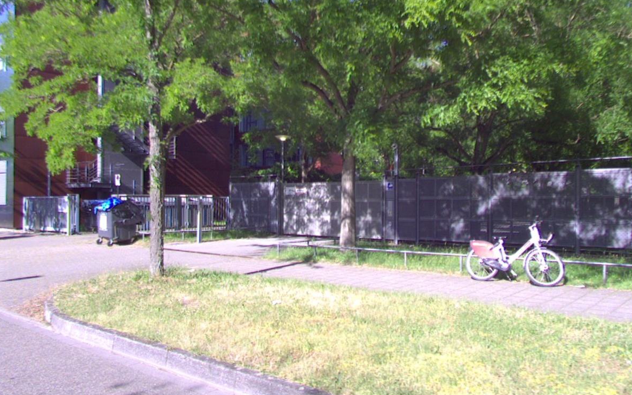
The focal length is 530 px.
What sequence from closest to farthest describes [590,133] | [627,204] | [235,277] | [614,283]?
[614,283]
[235,277]
[627,204]
[590,133]

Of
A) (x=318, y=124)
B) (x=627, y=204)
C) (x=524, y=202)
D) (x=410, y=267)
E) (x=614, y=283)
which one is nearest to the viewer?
(x=614, y=283)

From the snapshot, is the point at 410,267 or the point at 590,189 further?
the point at 590,189

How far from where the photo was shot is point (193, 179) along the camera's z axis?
33821mm

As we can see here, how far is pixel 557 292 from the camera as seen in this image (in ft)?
26.4

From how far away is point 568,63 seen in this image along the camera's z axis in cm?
841

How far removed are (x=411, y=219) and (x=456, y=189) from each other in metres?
1.89

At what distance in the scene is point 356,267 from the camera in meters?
11.5

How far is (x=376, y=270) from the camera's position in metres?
11.1

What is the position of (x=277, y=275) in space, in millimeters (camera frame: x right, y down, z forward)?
(-764, 1519, 10731)

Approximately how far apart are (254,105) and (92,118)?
4.78m

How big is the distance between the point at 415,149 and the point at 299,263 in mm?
15411

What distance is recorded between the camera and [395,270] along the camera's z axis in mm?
10868

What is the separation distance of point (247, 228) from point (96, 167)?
12.4 meters

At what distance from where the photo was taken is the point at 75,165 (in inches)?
637

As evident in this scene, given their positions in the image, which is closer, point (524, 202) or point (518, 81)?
point (518, 81)

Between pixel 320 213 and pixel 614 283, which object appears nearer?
pixel 614 283

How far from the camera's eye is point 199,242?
18951mm

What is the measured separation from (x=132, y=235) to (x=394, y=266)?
10.4 m

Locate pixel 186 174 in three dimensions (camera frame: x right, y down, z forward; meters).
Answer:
(-8.17, -1.41, 33.56)

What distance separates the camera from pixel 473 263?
32.4ft

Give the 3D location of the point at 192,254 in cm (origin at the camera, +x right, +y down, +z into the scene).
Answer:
(-356, 159, 1537)

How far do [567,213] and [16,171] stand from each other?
24474 mm
